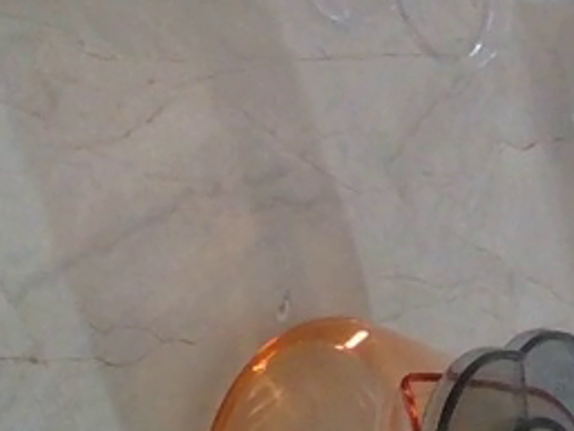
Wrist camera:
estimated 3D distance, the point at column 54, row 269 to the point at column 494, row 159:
21 centimeters
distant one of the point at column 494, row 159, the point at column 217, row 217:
the point at column 494, row 159
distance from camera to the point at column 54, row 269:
25 centimeters
